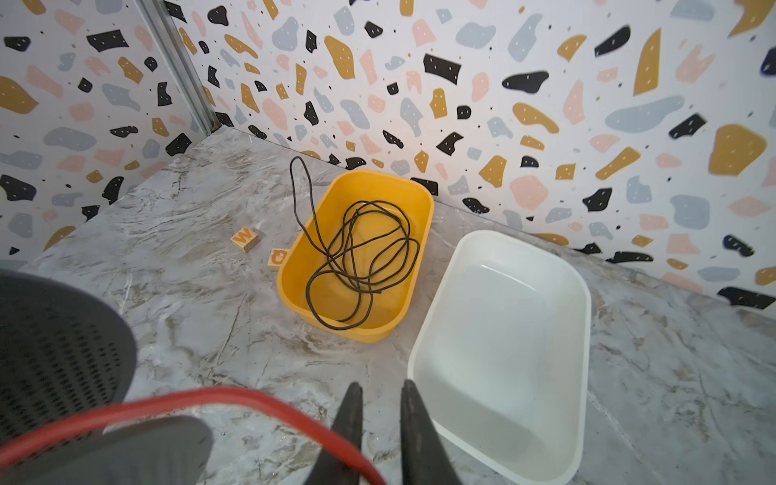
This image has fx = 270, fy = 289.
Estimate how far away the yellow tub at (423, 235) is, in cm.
35.4
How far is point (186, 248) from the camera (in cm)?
42.8
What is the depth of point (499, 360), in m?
0.339
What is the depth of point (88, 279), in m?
0.393
